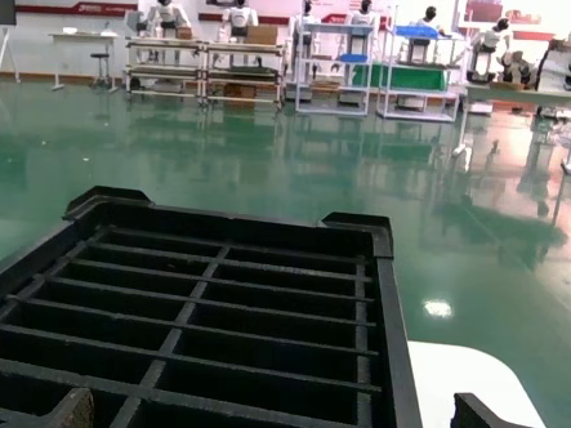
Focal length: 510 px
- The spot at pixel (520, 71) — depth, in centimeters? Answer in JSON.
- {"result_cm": 445.8}
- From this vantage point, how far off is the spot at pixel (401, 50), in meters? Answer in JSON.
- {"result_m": 5.879}
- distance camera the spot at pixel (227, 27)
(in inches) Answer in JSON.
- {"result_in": 241.2}
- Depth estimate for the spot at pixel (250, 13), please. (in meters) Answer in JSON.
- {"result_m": 6.117}
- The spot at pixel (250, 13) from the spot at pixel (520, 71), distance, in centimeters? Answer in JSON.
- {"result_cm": 320.8}
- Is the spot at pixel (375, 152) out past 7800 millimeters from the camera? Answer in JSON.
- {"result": false}
